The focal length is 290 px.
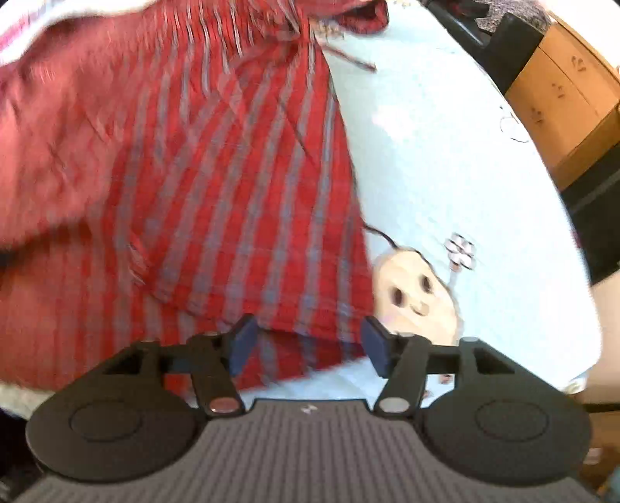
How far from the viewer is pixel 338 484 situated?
39 millimetres

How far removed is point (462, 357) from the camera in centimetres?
7.3

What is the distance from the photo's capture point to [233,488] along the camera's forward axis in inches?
1.44

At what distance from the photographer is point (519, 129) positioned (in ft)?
0.80

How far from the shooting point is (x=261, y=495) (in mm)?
36

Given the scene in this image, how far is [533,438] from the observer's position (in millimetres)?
37

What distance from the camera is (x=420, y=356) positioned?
0.254 feet

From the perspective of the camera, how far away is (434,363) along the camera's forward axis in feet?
0.26
